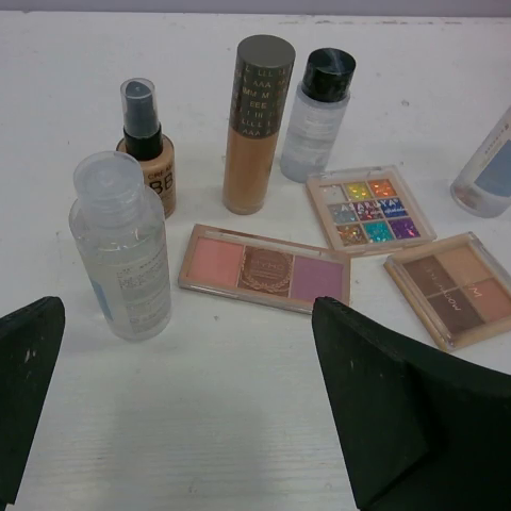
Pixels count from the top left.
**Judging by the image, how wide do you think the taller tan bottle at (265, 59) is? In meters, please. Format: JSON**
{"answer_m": 0.03}

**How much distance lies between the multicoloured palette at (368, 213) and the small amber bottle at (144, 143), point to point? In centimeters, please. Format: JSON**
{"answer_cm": 16}

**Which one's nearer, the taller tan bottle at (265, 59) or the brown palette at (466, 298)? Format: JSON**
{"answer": "taller tan bottle"}

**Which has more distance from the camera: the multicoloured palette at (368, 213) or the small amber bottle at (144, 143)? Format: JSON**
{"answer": "multicoloured palette"}

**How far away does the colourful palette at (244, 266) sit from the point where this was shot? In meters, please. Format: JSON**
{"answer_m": 0.27}

